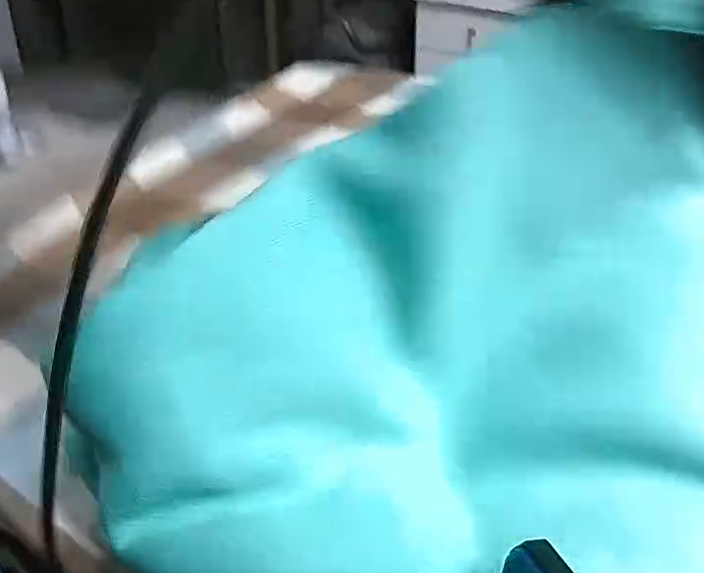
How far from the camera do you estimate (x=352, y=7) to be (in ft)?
5.67

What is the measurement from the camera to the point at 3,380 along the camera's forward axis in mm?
277

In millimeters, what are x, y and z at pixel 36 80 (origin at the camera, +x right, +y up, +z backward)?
(-1276, 917, -2212)

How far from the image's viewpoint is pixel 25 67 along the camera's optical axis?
90.83 inches

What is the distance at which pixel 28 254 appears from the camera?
14.55 inches

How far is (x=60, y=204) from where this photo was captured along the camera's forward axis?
1.348 ft

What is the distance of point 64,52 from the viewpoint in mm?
2182

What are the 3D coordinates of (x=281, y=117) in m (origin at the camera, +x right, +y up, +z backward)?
(-0.066, 0.171, -0.595)

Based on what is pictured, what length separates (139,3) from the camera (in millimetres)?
1880

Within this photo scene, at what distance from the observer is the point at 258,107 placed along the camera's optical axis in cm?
61.3

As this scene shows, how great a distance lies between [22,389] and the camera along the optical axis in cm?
27.5

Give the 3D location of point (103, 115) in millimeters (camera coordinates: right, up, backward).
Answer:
(-803, 594, -1858)
